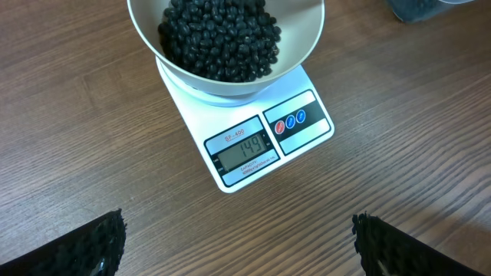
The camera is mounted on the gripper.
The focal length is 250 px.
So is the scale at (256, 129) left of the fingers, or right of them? Right, judging by the image.
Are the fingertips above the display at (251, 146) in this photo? No.
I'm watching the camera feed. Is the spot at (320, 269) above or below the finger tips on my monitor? In the photo, the spot at (320, 269) is below the finger tips.
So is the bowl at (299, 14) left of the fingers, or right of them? Right, judging by the image.
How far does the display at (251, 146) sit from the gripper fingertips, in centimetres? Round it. The display at (251, 146) is 18 centimetres away.
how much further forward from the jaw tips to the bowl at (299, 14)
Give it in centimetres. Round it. About 21 centimetres along the axis.
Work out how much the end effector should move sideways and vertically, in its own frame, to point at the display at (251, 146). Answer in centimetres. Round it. The gripper should go 1 centimetre to the right and 6 centimetres down.
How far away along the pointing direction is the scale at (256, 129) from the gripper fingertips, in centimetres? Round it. Approximately 18 centimetres.
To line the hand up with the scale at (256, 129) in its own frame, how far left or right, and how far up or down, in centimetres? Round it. The sideways and vertical offset from the gripper's axis to the scale at (256, 129) is 1 centimetre right and 4 centimetres down.
